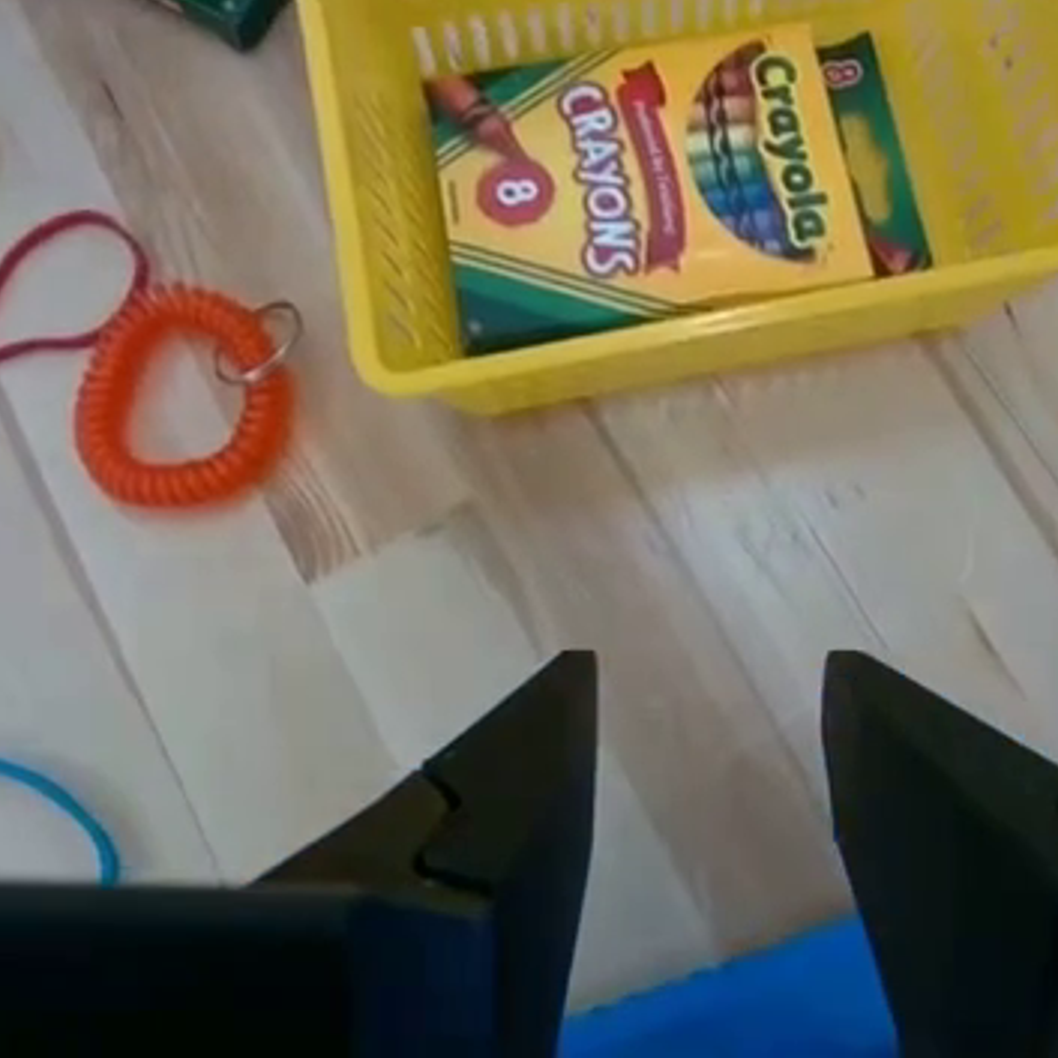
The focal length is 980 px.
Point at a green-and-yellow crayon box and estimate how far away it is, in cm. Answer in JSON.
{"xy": [639, 163], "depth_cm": 23.2}
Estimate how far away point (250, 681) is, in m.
0.220
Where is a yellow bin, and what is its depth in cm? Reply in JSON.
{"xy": [1026, 163], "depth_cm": 21.1}
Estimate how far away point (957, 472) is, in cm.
23.2
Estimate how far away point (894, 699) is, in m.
0.090
